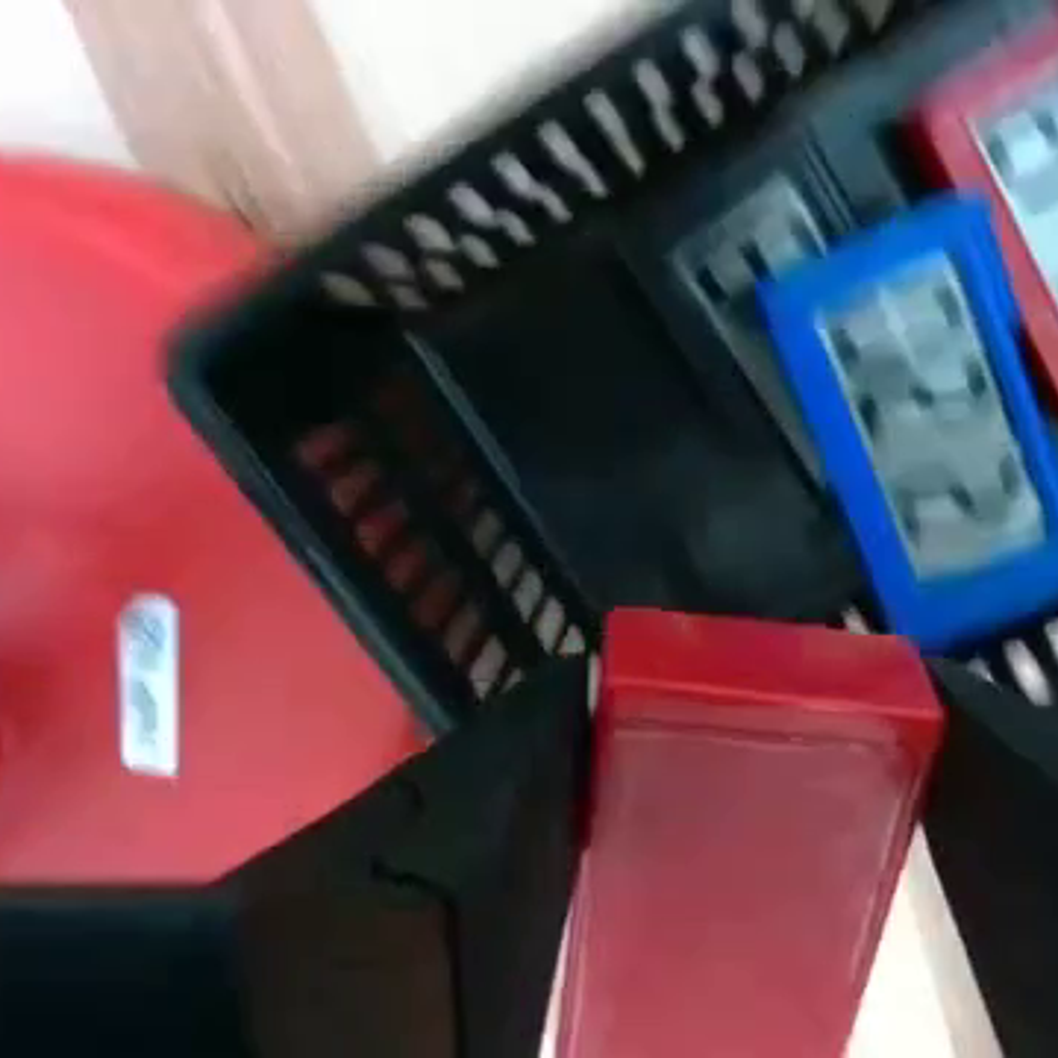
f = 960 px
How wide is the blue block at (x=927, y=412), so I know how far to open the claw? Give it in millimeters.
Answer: 33 millimeters
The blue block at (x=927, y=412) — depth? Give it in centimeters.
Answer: 14.5 centimeters
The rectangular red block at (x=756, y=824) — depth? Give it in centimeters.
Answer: 9.2 centimeters
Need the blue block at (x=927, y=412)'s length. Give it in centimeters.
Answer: 6.6 centimeters
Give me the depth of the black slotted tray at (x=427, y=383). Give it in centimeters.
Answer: 16.6 centimeters
